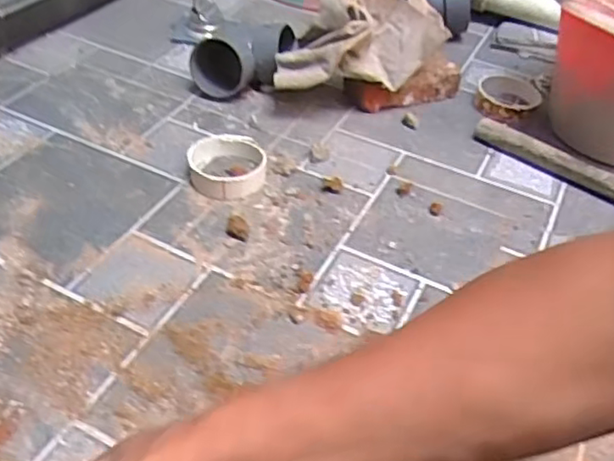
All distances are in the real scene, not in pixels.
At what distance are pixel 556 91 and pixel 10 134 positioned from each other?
2.233 feet

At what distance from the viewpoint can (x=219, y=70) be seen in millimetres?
851

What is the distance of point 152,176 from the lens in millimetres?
746

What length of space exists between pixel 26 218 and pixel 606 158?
0.750 m

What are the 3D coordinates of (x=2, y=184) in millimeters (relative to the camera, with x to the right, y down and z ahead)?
(-347, -53, 715)

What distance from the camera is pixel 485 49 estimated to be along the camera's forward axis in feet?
3.492

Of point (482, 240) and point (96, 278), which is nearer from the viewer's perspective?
point (96, 278)

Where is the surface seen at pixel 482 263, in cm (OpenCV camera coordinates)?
(19.0, 3.5, 68.2)

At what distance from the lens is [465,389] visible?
0.325 m

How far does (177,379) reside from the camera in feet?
1.793

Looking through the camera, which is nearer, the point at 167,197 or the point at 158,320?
the point at 158,320

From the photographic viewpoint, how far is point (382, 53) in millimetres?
857

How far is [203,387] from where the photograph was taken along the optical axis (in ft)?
1.783

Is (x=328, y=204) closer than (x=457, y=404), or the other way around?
(x=457, y=404)

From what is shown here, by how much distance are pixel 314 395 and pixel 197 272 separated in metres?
0.318

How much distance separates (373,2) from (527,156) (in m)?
0.287

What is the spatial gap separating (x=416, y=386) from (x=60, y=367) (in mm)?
350

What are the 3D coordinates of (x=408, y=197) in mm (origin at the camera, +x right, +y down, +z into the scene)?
(121, -39, 750)

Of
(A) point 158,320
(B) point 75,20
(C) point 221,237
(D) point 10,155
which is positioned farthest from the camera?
(B) point 75,20

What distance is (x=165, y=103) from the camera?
2.788 feet

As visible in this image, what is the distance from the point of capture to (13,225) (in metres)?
0.668

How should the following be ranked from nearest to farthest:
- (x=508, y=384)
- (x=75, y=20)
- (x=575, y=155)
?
(x=508, y=384) < (x=575, y=155) < (x=75, y=20)

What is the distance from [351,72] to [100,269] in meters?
0.405
